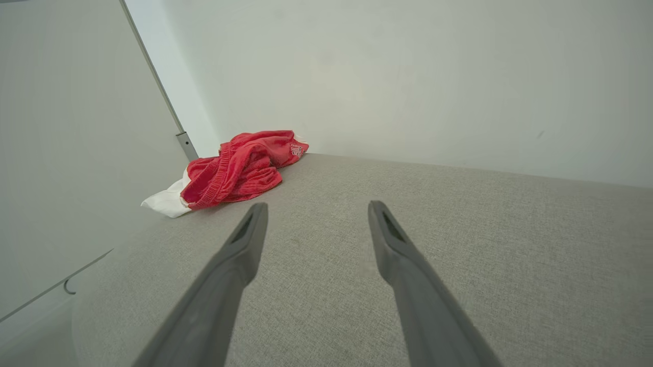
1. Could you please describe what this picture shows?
A crumpled red and white piece of fabric lies on a grey textured surface beside a pale wall, with two open gripper fingers in the foreground.
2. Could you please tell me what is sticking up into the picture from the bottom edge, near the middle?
Two grey gripper fingers
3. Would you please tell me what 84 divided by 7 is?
84 divided by 7 is 12.
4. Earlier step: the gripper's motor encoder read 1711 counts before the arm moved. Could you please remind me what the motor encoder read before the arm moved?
The motor encoder read 1711 counts.
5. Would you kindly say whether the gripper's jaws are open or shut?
Open
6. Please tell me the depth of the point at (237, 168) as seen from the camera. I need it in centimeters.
40.8
